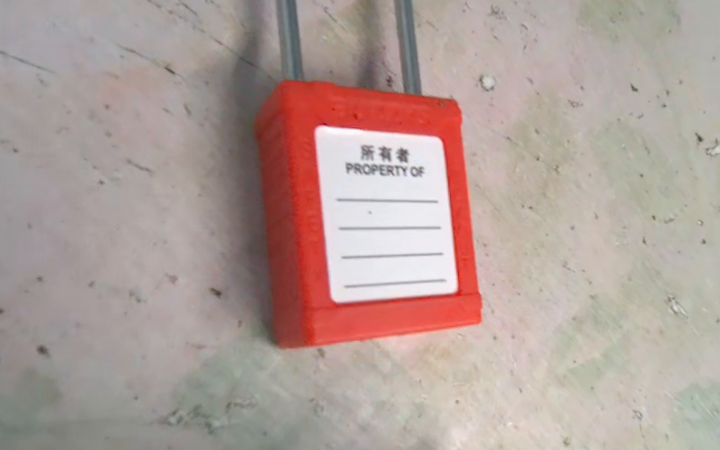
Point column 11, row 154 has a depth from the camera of 115 millimeters.
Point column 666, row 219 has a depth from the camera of 180 millimeters.
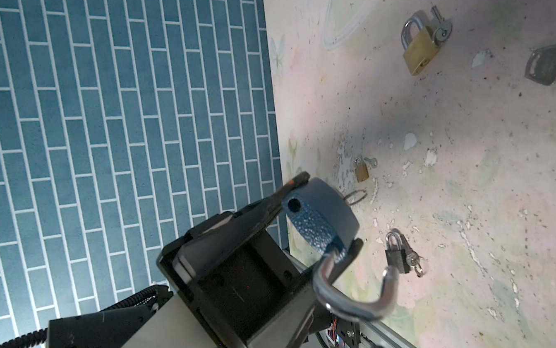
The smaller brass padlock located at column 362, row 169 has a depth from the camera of 410 millimeters.
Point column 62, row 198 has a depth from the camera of 686 millimeters.
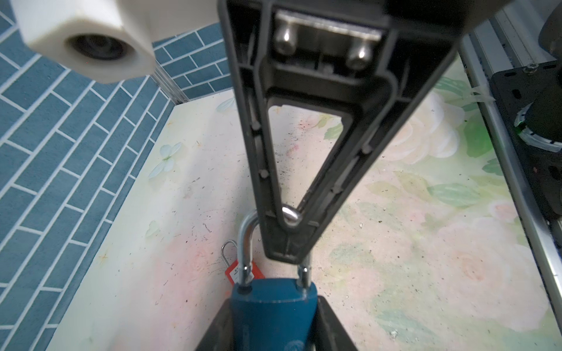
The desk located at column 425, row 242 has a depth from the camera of 225 millimeters.
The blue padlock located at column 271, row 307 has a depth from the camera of 80 millimeters.
